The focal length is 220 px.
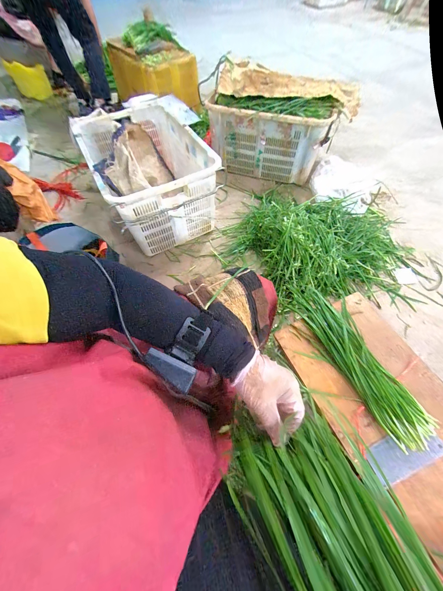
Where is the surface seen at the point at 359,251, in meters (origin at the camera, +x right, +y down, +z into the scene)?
(0.605, -0.195, 0.958)

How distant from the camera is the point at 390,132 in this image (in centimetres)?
156.2

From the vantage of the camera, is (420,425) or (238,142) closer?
(420,425)

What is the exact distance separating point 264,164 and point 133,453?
1.366 m

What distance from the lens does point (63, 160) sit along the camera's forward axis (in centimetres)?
140.6

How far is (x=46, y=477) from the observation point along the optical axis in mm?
142

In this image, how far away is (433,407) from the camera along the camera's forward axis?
521mm

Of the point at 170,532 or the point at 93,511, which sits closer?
the point at 93,511

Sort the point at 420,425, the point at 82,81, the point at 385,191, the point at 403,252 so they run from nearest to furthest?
the point at 420,425
the point at 403,252
the point at 385,191
the point at 82,81

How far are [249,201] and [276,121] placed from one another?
360 millimetres

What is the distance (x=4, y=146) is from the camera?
148.0 centimetres

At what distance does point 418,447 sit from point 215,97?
1520 millimetres

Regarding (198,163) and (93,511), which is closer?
(93,511)

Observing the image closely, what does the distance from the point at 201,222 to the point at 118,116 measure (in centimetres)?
57.3

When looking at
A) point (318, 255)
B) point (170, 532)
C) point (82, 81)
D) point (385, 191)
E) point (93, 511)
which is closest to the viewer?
point (93, 511)

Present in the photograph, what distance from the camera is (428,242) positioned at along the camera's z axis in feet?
3.593

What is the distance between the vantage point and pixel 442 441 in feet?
1.580

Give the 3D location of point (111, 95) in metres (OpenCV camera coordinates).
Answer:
(-0.869, -1.576, 1.717)

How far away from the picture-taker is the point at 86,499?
15.7 centimetres

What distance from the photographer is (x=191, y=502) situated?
0.220 m

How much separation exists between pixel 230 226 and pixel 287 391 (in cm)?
98.1

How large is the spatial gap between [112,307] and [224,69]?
142.6cm

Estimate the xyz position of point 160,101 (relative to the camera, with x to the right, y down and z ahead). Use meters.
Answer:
(-0.321, -1.015, 1.138)
